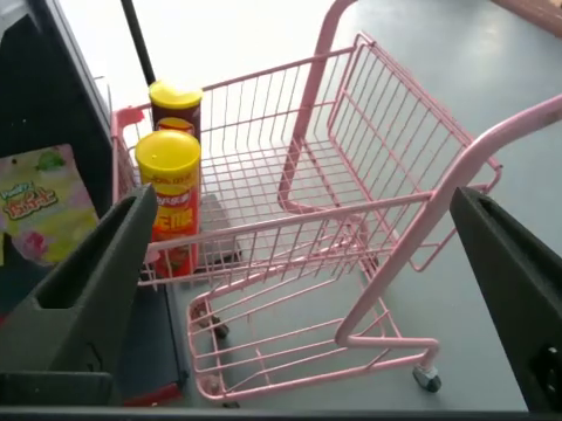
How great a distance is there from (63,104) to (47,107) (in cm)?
2.8

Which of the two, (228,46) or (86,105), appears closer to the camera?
(86,105)

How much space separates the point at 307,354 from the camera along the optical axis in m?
1.068

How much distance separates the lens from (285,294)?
46.40 inches

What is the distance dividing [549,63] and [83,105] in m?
2.433

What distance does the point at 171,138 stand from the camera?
40.2cm

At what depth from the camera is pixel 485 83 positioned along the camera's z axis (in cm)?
203.8

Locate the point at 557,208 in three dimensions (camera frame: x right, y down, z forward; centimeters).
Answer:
(104.3, -0.6, 146.3)

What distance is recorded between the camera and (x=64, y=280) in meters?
0.083

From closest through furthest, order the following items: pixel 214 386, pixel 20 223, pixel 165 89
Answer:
pixel 165 89
pixel 20 223
pixel 214 386

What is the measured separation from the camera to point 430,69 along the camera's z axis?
2.121 m

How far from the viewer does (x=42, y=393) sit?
0.059 meters

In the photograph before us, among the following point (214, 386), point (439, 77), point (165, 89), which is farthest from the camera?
point (439, 77)

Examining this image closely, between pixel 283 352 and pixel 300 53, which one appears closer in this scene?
pixel 283 352

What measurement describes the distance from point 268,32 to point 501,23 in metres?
1.480

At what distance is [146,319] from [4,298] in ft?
1.377

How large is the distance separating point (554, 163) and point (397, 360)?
4.084ft

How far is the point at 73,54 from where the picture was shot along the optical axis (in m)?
0.652

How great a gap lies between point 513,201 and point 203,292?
1207mm

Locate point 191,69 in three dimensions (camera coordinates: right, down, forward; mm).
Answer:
(-512, -802, 2166)

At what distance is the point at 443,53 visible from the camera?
7.345ft

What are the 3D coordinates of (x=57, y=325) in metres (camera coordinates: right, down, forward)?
(-0.042, 0.022, 0.070)

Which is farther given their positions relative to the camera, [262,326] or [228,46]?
[228,46]
